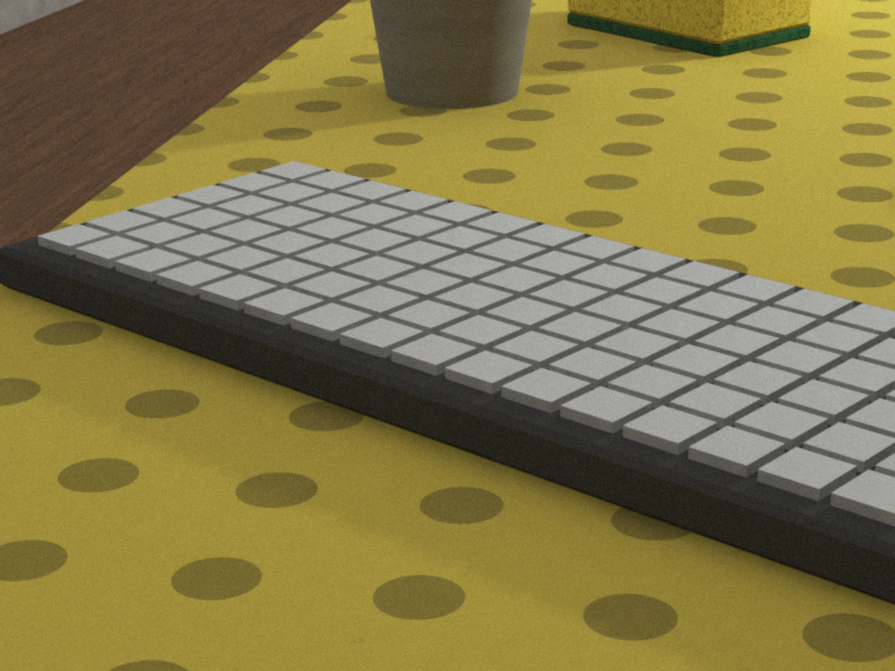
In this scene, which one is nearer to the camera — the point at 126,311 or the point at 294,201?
the point at 126,311

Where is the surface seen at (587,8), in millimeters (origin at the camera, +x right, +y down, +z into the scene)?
(70, -163, 954)

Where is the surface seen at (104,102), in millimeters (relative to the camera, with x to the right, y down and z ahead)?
(-725, -494, 4058)

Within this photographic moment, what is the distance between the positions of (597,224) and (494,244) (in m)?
0.083

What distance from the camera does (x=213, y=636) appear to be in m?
0.400

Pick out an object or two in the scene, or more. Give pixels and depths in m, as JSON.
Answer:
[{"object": "keyboard", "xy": [521, 350], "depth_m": 0.503}]

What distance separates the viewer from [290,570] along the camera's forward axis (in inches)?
16.79

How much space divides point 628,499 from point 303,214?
0.205 meters

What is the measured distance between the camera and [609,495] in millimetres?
453

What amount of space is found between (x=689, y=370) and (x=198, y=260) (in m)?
0.167

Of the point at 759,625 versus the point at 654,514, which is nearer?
the point at 759,625

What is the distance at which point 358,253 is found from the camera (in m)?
0.580

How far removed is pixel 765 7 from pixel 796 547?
532 mm

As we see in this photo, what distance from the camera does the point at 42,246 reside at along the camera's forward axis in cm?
59.9

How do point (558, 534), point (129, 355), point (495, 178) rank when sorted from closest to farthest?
point (558, 534) → point (129, 355) → point (495, 178)

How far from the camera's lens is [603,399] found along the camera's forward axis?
47.2 cm

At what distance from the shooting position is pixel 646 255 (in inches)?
22.62

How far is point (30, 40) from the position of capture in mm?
4640
